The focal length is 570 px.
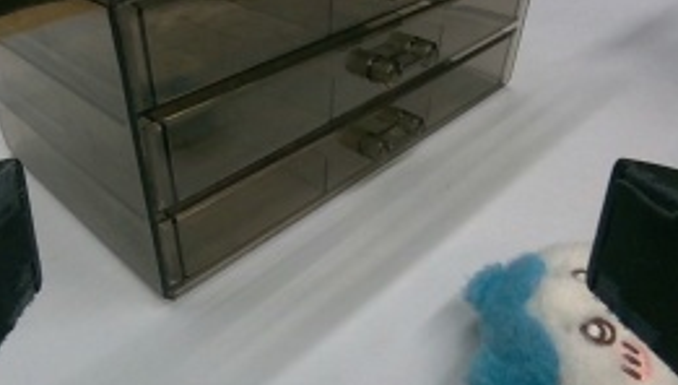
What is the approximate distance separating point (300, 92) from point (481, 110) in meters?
0.15

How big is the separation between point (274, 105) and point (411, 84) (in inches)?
3.32

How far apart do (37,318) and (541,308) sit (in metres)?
0.16

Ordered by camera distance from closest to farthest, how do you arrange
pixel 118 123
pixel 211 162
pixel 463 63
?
pixel 118 123, pixel 211 162, pixel 463 63

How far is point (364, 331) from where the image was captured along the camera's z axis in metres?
0.19

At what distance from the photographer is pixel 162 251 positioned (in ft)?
0.57

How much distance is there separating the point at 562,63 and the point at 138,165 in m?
0.29

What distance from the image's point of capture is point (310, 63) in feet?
0.63

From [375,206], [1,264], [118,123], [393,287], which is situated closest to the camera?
[1,264]

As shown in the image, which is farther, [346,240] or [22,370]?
[346,240]

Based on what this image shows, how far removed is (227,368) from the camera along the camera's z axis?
6.76 inches

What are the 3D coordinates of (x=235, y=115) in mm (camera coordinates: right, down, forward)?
(-33, -24, 176)

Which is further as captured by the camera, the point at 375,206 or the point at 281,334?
the point at 375,206

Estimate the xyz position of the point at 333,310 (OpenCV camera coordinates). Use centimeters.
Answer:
(-0.2, 4.0, 19.4)

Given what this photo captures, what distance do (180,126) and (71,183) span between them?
7.3 cm

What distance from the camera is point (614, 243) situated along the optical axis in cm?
8.8

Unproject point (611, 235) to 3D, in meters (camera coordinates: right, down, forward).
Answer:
(0.040, 0.006, 0.089)

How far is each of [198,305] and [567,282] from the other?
0.378ft

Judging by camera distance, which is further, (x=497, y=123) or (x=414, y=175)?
(x=497, y=123)

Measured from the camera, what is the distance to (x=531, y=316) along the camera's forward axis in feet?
0.52

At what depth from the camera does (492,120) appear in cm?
30.4

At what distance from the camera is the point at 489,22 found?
284mm

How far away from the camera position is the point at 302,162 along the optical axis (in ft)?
0.70
